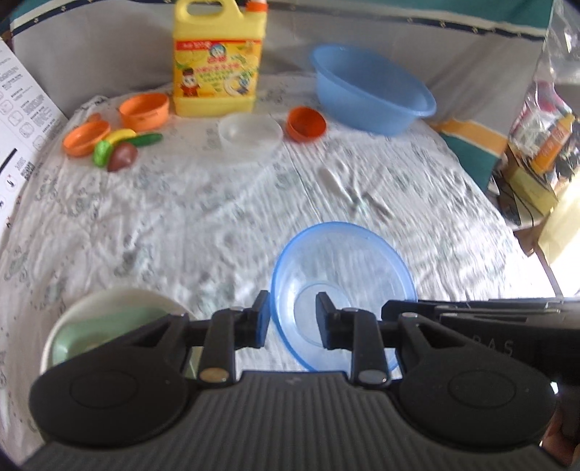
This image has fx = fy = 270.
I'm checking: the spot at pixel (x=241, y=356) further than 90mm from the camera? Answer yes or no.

Yes.

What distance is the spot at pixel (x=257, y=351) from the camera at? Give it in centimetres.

Looking through the camera, the spot at pixel (x=257, y=351) is about 21.9cm away.

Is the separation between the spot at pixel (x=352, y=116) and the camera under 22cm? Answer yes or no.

No.

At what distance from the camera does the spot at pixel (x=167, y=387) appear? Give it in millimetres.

The estimated depth of the spot at pixel (x=167, y=387) from the camera is 52mm.

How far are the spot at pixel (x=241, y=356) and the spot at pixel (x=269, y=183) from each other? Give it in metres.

The Euclidean distance from the spot at pixel (x=241, y=356) to the spot at pixel (x=269, y=183) measures 0.221m.

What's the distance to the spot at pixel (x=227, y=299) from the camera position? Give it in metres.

Along the camera's viewing axis, the spot at pixel (x=227, y=299) is 0.244m out.

